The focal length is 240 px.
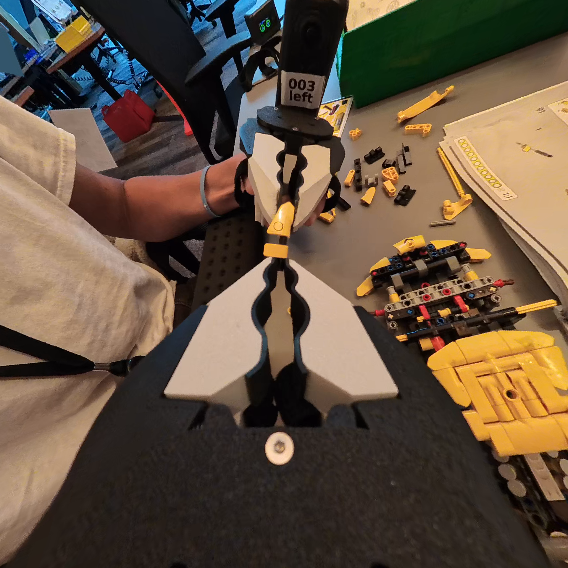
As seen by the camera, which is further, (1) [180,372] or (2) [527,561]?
(1) [180,372]

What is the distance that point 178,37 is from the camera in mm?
913

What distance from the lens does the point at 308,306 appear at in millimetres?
95

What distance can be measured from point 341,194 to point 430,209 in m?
0.111

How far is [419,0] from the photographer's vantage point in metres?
0.270

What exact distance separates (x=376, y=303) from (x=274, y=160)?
17.0 centimetres

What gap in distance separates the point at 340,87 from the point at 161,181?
310 mm

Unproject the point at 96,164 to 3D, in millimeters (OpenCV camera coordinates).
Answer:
(-1636, -1042, 2080)

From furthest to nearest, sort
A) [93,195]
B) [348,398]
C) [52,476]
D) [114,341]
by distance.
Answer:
[93,195] → [114,341] → [52,476] → [348,398]

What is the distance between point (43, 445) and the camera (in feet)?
0.711

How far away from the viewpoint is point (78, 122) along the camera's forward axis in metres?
1.935

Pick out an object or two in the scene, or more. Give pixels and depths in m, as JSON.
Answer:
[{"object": "green box", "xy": [445, 52], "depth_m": 0.317}, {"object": "long yellow panel", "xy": [425, 103], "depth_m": 0.331}, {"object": "grey desk", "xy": [353, 245], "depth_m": 0.288}]

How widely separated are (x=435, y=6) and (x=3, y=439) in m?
0.608

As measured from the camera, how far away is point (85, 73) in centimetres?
395.5

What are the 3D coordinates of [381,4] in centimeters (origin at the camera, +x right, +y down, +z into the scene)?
(15.8, -45.5, 38.8)

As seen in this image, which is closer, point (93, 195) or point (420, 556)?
point (420, 556)

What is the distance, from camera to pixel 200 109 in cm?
91.6

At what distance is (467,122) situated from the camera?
298 mm
